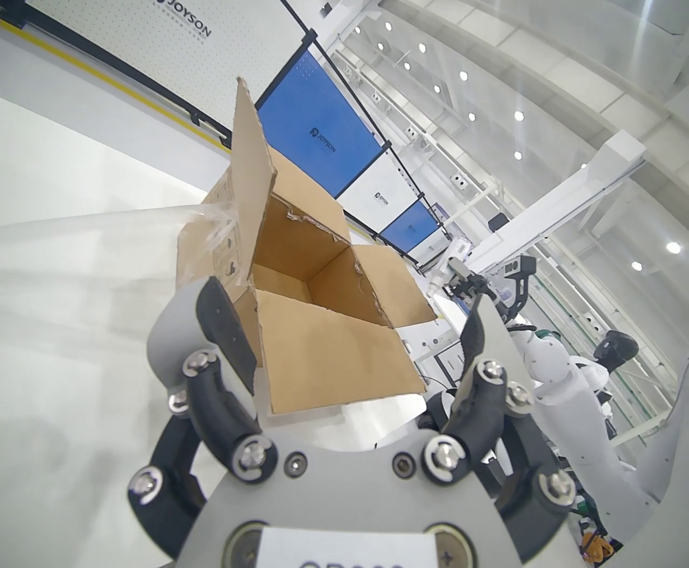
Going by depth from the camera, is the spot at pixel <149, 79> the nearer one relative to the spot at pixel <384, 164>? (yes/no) Yes
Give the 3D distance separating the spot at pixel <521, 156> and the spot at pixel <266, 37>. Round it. 7.8 m
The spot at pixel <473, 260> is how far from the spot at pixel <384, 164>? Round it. 5.0 m
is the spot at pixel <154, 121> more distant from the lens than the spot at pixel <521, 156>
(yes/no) No
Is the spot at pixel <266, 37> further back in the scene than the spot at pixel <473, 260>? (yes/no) No
